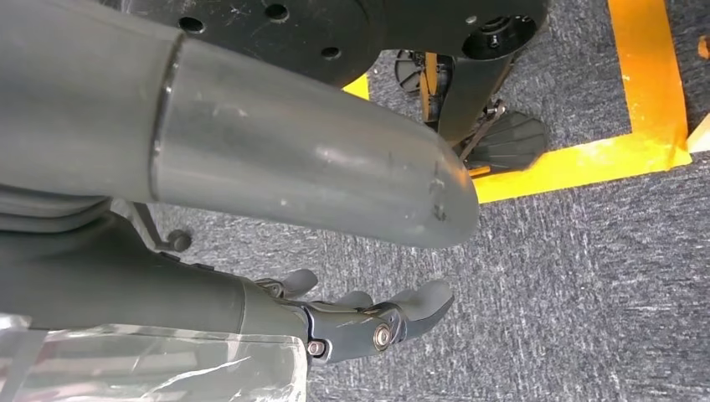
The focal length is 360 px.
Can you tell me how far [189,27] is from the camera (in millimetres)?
139

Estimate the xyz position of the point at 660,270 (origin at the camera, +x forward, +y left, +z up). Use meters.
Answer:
(0.484, -0.416, -0.087)

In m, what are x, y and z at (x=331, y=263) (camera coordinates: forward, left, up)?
(0.768, 0.048, -0.122)

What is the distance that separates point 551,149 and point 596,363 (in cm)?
32.3

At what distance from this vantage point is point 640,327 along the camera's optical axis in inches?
19.28

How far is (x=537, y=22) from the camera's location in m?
0.234

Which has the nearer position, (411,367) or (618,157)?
(618,157)

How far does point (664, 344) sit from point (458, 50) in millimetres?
499

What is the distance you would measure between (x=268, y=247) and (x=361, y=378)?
36.6 cm

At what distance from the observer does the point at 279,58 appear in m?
0.158

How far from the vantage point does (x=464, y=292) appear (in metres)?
0.620

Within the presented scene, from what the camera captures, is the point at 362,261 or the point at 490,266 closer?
the point at 490,266

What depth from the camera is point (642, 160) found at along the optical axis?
50.4 cm

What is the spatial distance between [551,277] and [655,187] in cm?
18.7

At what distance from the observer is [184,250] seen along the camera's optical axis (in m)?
1.050

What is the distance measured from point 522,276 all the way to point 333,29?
1.780ft

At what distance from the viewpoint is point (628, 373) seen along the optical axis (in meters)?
0.491

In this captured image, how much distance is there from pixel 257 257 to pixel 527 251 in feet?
1.987

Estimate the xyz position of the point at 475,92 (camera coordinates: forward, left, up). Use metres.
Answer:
(0.341, -0.115, 0.107)

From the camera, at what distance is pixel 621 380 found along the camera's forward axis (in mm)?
494
